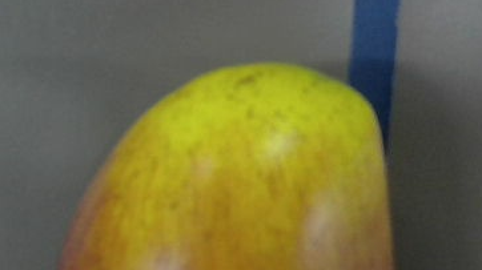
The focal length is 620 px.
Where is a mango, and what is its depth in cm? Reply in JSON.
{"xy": [229, 248], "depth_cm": 10.7}
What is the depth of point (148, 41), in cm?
14.3
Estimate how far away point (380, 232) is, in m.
0.12
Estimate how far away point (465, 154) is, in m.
0.14
